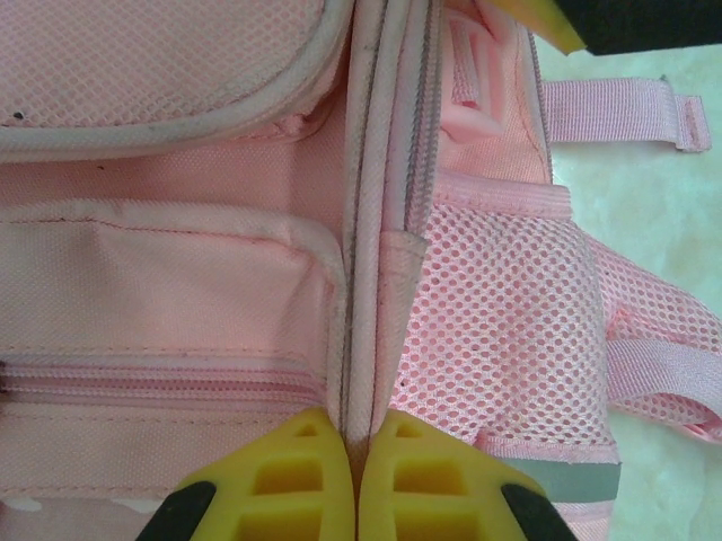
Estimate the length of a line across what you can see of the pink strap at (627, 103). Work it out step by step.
Actual size ≈ 2.7 cm
Endpoints: (625, 140), (629, 79)
Apparent size = √((629 - 625)² + (140 - 79)²) = 61 px
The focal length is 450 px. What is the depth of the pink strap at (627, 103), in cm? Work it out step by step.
Depth = focal length · actual size / apparent size = 450 · 2.7 / 61 = 19.9 cm
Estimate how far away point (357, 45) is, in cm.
8.8
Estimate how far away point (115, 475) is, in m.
0.113
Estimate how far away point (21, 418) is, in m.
0.112
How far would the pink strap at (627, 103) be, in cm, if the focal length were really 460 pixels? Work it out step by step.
Depth = focal length · actual size / apparent size = 460 · 2.7 / 61 = 20.4 cm
